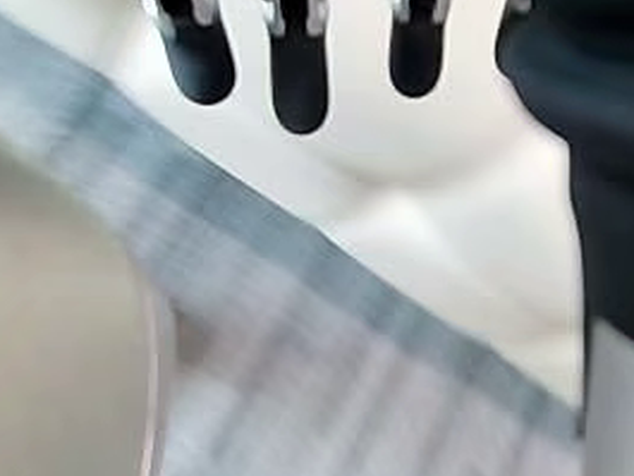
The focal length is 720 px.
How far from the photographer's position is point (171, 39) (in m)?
0.17

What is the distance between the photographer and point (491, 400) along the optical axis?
745 millimetres

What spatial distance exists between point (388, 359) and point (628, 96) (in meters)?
0.67

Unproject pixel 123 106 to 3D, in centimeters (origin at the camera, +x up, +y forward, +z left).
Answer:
(11.3, 63.7, 16.3)

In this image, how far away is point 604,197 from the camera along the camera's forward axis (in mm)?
62

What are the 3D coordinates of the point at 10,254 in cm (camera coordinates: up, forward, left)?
(-0.4, 18.7, 7.5)

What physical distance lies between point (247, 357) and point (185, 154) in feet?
0.62

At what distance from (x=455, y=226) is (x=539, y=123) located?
456 millimetres

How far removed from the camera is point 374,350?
0.70 m

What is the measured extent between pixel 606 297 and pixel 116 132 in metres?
0.61

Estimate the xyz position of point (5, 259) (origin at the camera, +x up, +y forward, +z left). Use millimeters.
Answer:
(-5, 186, 76)

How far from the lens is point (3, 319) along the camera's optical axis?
187mm

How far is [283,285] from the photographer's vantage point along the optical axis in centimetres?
67.2

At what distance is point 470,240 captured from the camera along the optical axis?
20.29 inches

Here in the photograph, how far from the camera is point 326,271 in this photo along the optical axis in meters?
0.69

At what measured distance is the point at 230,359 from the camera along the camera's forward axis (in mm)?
645
